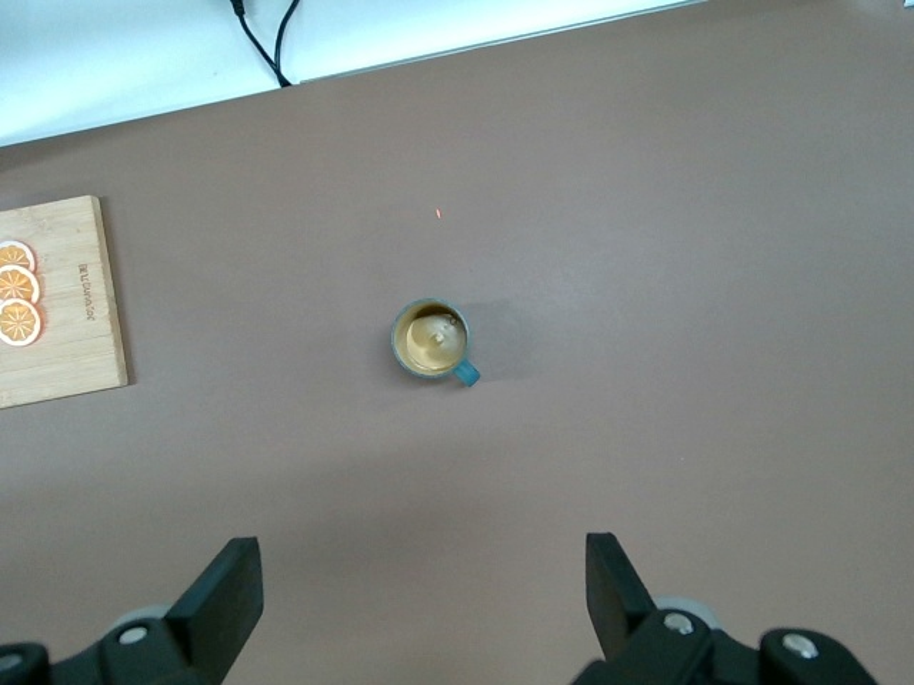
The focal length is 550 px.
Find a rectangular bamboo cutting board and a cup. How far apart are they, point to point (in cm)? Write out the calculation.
Rectangular bamboo cutting board: pixel (74, 357), depth ≈ 66.8 cm
Cup: pixel (430, 336), depth ≈ 66.7 cm
Gap in the image plane ≈ 43.5 cm
Depth gap = 66.8 - 66.7 = 0.1 cm
Total distance = sqrt(gap in the image plane^2 + depth gap^2) = sqrt(43.5^2 + 0.1^2) = 43.5 cm
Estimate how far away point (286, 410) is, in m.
0.673
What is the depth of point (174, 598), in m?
0.667
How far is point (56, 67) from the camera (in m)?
0.699
